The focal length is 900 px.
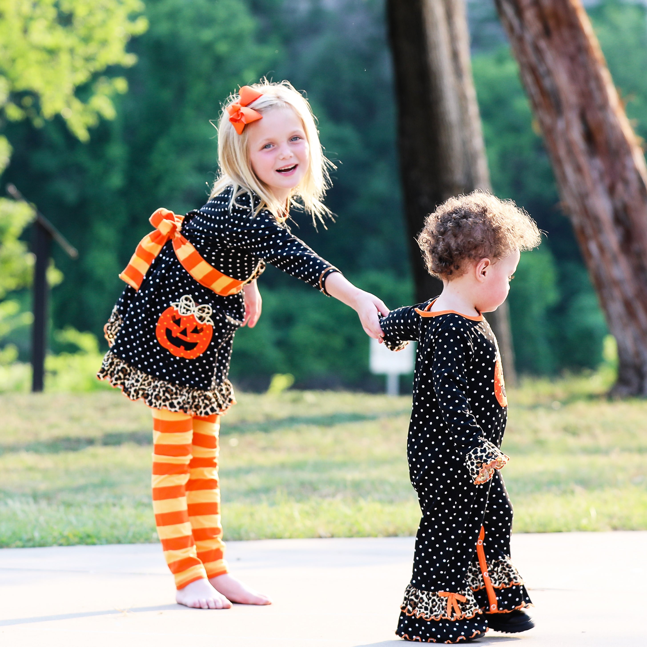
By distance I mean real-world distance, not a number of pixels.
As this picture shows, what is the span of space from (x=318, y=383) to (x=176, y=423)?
101ft

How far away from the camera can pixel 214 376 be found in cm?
295

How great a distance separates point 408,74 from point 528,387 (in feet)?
12.1

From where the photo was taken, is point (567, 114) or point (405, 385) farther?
point (405, 385)

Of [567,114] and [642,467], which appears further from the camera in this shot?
[567,114]

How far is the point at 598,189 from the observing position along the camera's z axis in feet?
27.5

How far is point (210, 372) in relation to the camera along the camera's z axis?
293 centimetres

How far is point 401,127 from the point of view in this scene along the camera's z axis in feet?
33.0

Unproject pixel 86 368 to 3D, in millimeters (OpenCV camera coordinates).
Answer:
(-3992, 755, 15219)

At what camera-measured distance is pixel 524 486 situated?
4879mm

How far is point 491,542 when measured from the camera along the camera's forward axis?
2479 mm

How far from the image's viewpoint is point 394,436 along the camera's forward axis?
7.12 m

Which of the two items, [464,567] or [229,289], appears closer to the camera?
[464,567]

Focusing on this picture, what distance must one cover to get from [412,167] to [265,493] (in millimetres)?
5944

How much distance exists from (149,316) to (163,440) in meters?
0.40

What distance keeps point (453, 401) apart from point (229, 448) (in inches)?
176

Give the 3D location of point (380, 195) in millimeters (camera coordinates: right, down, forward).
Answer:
(2306, -5149, 36438)

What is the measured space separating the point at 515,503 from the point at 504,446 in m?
2.24

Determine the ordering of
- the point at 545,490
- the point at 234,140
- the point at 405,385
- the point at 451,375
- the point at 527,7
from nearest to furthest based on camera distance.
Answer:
the point at 451,375 → the point at 234,140 → the point at 545,490 → the point at 527,7 → the point at 405,385

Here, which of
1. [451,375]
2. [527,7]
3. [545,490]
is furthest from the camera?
[527,7]

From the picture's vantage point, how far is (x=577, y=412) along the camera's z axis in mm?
7910

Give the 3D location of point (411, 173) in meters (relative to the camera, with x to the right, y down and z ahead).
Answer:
(0.98, -1.67, 10.04)

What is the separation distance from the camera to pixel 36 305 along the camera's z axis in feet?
32.7
